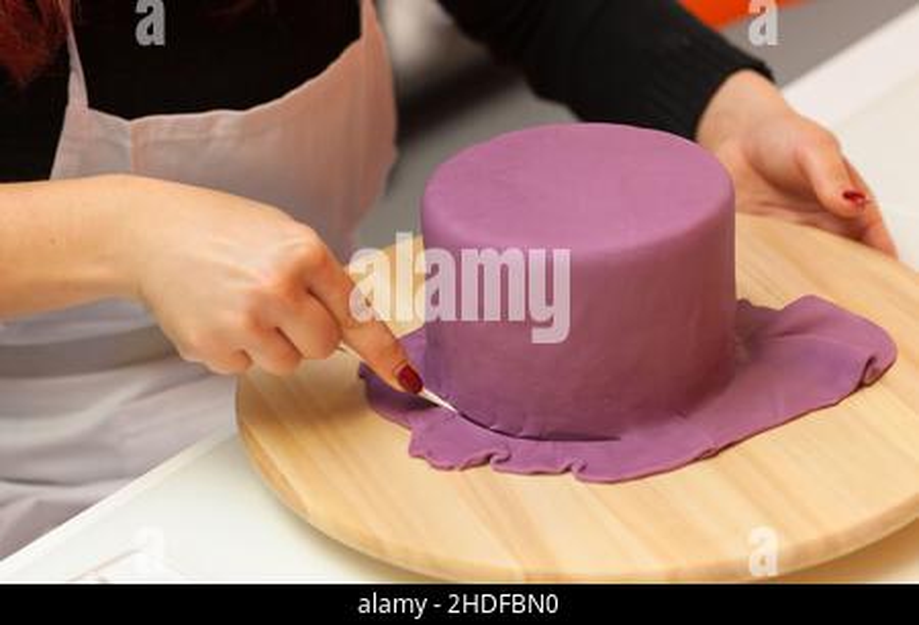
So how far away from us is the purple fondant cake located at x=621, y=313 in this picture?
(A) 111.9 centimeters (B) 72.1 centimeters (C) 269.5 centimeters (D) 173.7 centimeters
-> A
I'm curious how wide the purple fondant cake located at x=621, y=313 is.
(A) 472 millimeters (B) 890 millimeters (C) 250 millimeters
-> C
